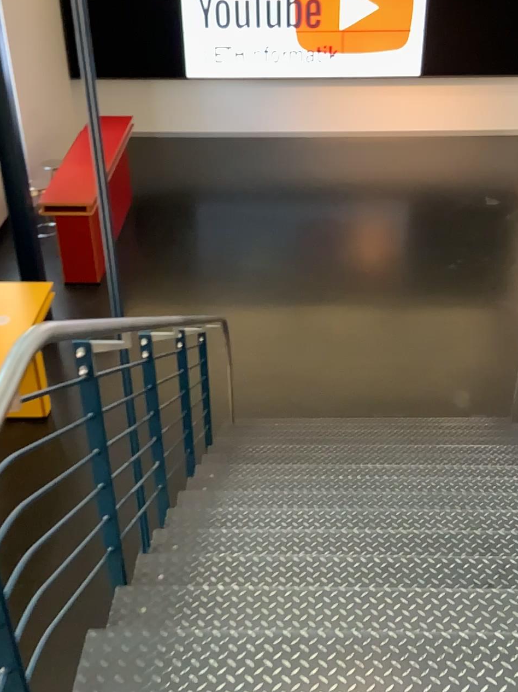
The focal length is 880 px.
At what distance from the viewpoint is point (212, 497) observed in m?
3.78

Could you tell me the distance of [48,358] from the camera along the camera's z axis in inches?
94.7

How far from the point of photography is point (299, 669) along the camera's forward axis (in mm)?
2144

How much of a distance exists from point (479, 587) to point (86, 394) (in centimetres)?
129

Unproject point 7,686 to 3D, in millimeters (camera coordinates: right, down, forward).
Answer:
(-507, 685, 1818)

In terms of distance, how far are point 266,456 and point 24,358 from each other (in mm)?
3130

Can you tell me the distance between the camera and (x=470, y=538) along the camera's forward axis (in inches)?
124

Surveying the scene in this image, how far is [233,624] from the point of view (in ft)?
7.85

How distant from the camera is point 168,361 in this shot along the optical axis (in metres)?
3.91

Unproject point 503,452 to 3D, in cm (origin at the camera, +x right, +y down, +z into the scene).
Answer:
(132, 57, 472)

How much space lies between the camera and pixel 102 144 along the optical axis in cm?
286

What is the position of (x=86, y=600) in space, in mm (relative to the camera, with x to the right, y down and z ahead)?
(-479, 701, 2475)

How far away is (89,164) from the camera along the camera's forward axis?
284cm

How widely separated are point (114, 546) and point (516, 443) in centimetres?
290

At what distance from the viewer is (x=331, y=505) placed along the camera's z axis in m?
3.60
